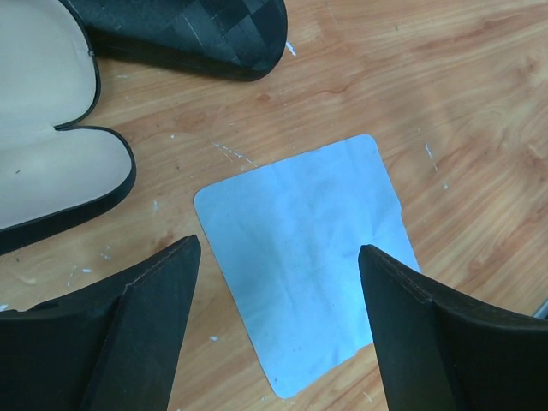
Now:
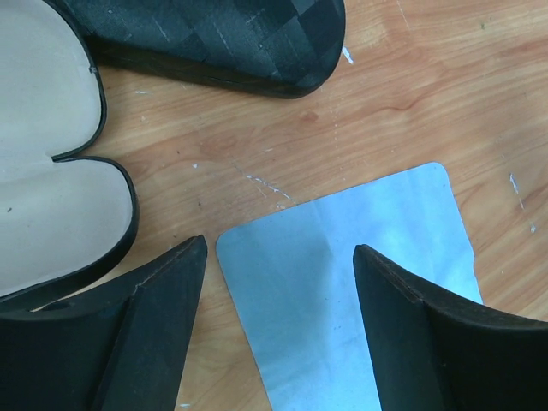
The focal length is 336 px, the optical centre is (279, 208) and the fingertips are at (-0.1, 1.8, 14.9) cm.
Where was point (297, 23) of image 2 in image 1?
[250, 20]
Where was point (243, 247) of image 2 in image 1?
[216, 201]
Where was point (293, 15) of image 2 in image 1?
[247, 14]
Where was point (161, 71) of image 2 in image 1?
[142, 58]
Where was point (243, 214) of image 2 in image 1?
[214, 175]
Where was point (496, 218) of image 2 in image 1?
[416, 178]
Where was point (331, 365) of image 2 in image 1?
[294, 296]
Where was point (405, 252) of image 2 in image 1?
[348, 205]
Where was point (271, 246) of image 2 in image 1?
[239, 200]
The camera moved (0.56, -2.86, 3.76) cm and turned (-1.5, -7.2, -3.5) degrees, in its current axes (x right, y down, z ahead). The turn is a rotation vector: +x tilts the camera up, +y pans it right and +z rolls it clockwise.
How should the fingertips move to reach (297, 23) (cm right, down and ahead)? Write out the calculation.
In image 1: (250, 20)
Lens distortion: small
Without the rotation = (250, 20) rotated by (1.5, 7.2, 3.5) degrees = (304, 8)
Shift in y = 8 - 23 = -15 px
Pixels from centre = 8 - 208 = -200 px
Depth = (focal length * move down - pixels from centre * move ahead) / shift = (336 * (-2.86) - (-200) * 3.76) / (-15) = (-960.96 - (-752)) / (-15) = -208.96 / (-15) = 13.9 cm
Right of the camera = (x - centre x) * depth / focal length = (297 - 279) * 13.9 / 336 = 0.7 cm
Down from the camera = (y - centre y) * depth / focal length = (23 - 208) * 13.9 / 336 = -7.7 cm
From the fingertips = (right, down, depth) - fingertips = (0.7, -7.7, 13.9) - (-0.1, 1.8, 14.9) = (0.8, -9.5, -1.0) cm
Between the fingers? no
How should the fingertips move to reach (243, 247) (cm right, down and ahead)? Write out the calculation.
In image 1: (216, 201)
Lens distortion: small
Without the rotation = (216, 201) rotated by (1.5, 7.2, 3.5) degrees = (260, 190)
Shift in y = 190 - 247 = -57 px
Pixels from centre = 190 - 208 = -18 px
Depth = (focal length * move down - pixels from centre * move ahead) / shift = (336 * (-2.86) - (-18) * 3.76) / (-57) = (-960.96 - (-67.68)) / (-57) = -893.28 / (-57) = 15.7 cm
Right of the camera = (x - centre x) * depth / focal length = (243 - 279) * 15.7 / 336 = -1.7 cm
Down from the camera = (y - centre y) * depth / focal length = (247 - 208) * 15.7 / 336 = 1.8 cm
From the fingertips = (right, down, depth) - fingertips = (-1.7, 1.8, 15.7) - (-0.1, 1.8, 14.9) = (-1.6, 0.0, 0.8) cm
Between the fingers? yes
